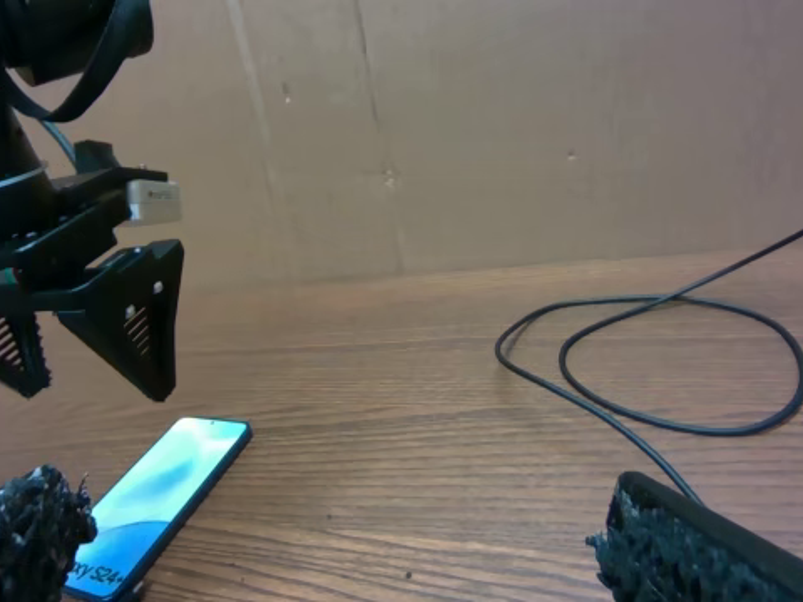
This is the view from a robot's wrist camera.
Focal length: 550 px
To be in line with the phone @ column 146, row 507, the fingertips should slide 5.4 inches left.
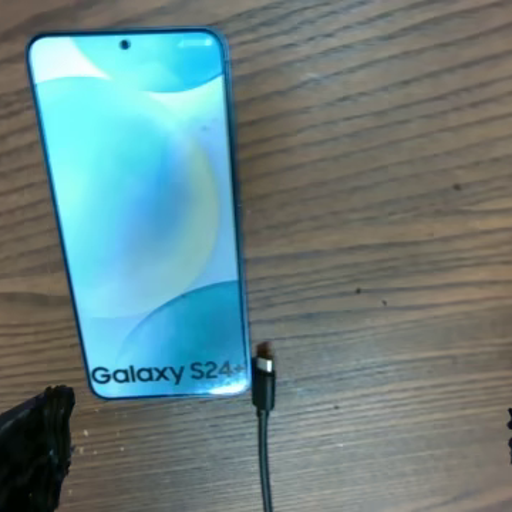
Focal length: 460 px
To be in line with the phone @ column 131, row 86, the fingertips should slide 2.5 inches left.
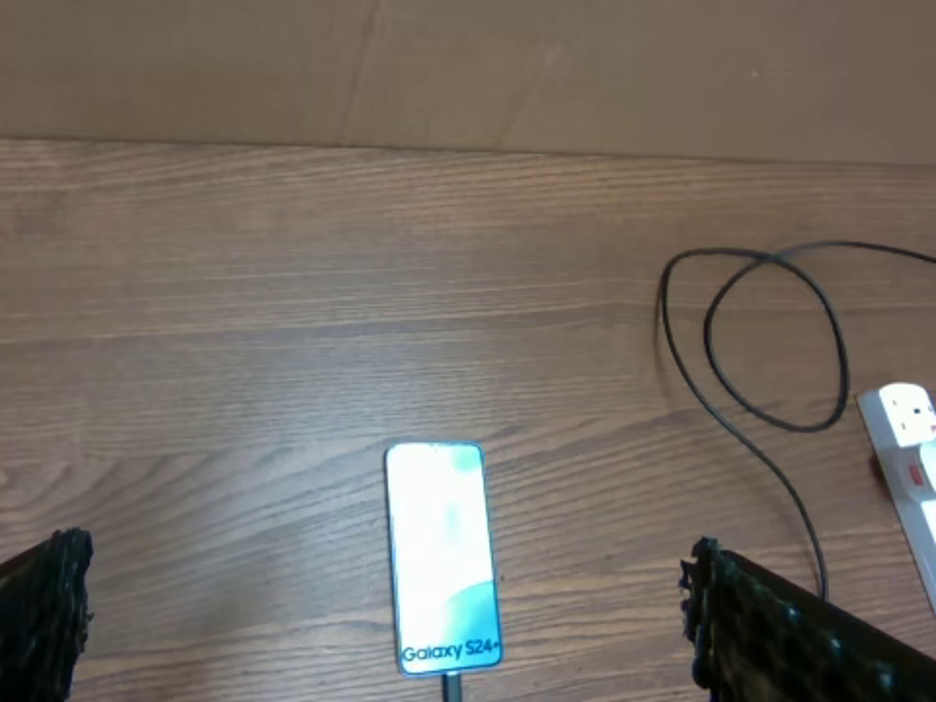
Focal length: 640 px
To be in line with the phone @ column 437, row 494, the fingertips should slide 1.3 inches right.
